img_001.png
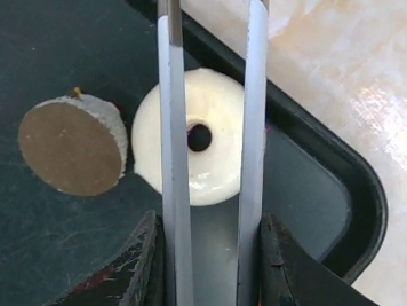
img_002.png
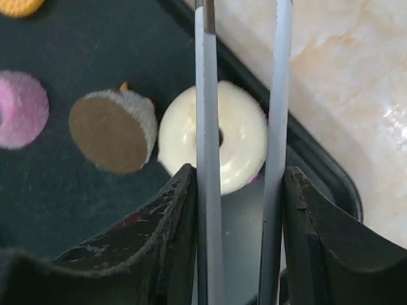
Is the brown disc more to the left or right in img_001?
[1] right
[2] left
2
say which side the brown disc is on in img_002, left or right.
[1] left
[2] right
1
